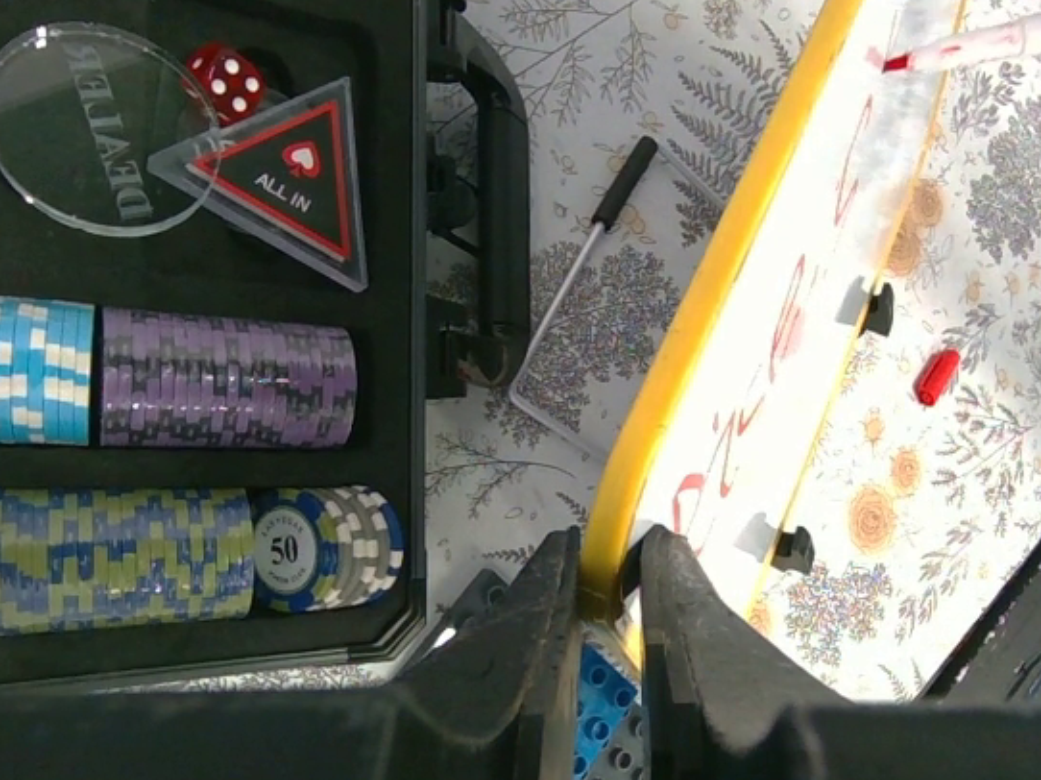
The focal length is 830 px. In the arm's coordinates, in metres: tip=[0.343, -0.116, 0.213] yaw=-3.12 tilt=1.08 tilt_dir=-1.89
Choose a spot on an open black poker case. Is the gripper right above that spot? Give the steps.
Open black poker case: at (390, 210)
Going straight down, the gripper lands at: (395, 547)
Offset right in the image ≈ -0.004 m
Offset up in the image ≈ 0.115 m
Image right, in the arm's axes = (cos(yaw), sin(yaw)) = (cos(-3.12), sin(-3.12)) = (-1.000, -0.022)
Image up, in the arm's axes = (-sin(yaw), cos(yaw)) = (0.022, -1.000)
Move = offset right × image right + offset up × image up = -0.004 × (-1.000, -0.022) + 0.115 × (0.022, -1.000) = (0.007, -0.115) m
Target = tip + move = (0.343, -0.116) + (0.007, -0.115) = (0.350, -0.231) m
Distance to move = √(0.007² + (-0.115)²) = 0.115 m
Lined up (within 0.02 m)? 0.115 ≥ 0.02, so no
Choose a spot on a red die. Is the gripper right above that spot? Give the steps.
Red die: at (221, 75)
Going straight down, the gripper lands at: (395, 547)
Offset right in the image ≈ -0.059 m
Offset up in the image ≈ 0.142 m
Image right, in the arm's axes = (cos(yaw), sin(yaw)) = (cos(-3.12), sin(-3.12)) = (-1.000, -0.022)
Image up, in the arm's axes = (-sin(yaw), cos(yaw)) = (0.022, -1.000)
Move = offset right × image right + offset up × image up = -0.059 × (-1.000, -0.022) + 0.142 × (0.022, -1.000) = (0.062, -0.141) m
Target = tip + move = (0.343, -0.116) + (0.062, -0.141) = (0.405, -0.257) m
Distance to move = √(0.062² + (-0.141)²) = 0.154 m
Lined up (within 0.02 m)? 0.154 ≥ 0.02, so no
